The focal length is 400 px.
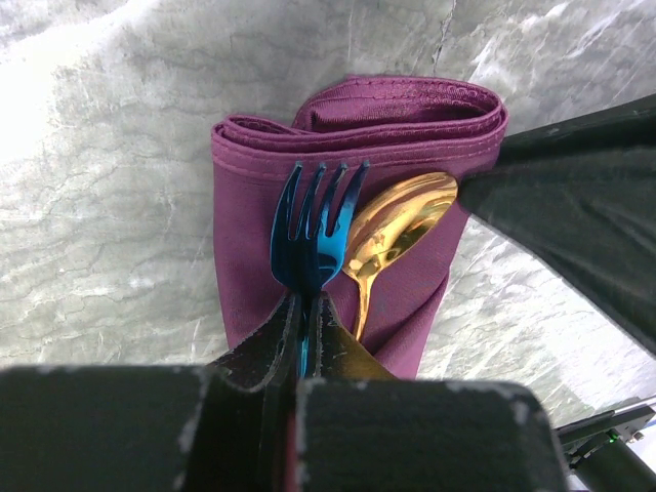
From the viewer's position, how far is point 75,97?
96 millimetres

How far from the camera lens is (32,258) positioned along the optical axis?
11.4cm

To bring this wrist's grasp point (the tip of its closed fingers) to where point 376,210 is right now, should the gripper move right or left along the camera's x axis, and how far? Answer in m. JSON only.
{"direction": "right", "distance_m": 0.021}

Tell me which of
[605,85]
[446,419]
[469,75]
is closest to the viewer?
[446,419]

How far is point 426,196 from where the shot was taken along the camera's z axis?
12.4 cm

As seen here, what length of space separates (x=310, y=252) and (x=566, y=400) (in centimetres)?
34.5

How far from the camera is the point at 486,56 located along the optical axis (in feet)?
0.433

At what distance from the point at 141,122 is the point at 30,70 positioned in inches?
0.98

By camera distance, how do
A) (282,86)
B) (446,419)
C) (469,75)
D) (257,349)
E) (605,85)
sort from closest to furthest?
1. (446,419)
2. (257,349)
3. (282,86)
4. (469,75)
5. (605,85)

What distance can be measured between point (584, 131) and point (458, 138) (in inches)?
1.51

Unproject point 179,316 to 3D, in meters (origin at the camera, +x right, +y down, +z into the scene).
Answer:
(-0.053, 0.024, 0.145)

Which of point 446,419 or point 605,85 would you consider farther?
point 605,85

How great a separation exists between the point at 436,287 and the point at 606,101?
10.4 centimetres

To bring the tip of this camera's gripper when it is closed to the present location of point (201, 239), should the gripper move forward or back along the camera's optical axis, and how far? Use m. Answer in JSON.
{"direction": "back", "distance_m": 0.019}

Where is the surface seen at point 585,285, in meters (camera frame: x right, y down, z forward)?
(0.076, 0.011, 0.117)

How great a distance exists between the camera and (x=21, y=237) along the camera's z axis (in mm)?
109

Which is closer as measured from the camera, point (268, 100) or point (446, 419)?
point (446, 419)

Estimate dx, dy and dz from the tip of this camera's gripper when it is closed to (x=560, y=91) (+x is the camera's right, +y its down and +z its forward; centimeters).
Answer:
(9.5, -7.8, 0.3)

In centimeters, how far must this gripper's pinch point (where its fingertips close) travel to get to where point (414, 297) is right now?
4.5

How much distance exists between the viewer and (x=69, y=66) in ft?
0.303

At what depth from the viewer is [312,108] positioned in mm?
113

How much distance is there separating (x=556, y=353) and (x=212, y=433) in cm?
31.1

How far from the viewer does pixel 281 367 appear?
0.076m

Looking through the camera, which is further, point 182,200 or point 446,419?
point 182,200

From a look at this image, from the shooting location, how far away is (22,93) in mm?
92

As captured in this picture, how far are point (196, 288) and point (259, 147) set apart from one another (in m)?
0.062

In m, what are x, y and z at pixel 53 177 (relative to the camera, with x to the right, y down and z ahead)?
(-0.072, -0.019, 0.104)
